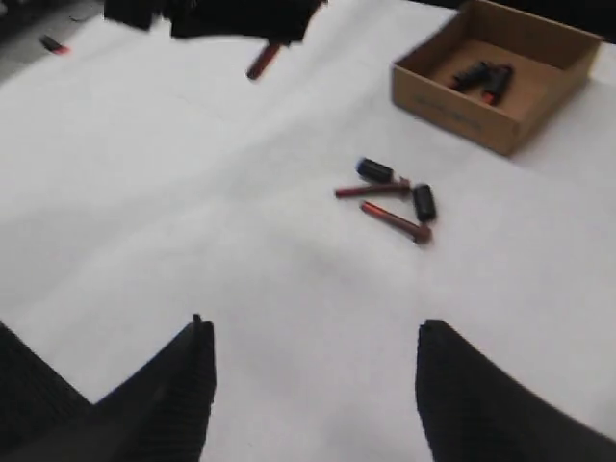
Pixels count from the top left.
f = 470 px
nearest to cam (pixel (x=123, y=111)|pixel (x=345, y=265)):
Pixel (x=345, y=265)
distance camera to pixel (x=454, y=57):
54 centimeters
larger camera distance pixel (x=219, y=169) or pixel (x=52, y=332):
Pixel (x=219, y=169)
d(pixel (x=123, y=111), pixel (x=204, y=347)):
51 centimeters
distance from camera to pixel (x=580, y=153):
44 centimeters
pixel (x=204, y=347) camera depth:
11 centimeters
